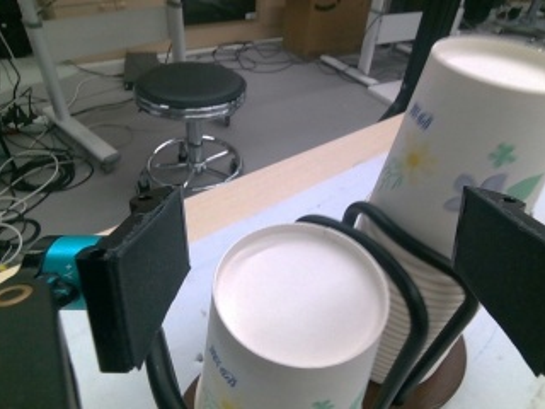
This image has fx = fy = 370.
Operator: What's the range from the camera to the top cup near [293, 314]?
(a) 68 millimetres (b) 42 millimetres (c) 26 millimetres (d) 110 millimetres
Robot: (d)
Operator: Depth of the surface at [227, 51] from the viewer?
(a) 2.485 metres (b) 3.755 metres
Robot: (a)
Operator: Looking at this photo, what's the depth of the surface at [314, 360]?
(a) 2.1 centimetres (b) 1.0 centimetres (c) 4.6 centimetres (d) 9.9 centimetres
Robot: (d)
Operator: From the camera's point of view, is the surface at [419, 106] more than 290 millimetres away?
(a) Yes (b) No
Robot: (b)
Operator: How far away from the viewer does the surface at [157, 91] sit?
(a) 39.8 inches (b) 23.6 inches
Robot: (a)
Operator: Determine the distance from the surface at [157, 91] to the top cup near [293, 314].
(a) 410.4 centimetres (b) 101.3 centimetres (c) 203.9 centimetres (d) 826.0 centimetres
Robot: (b)
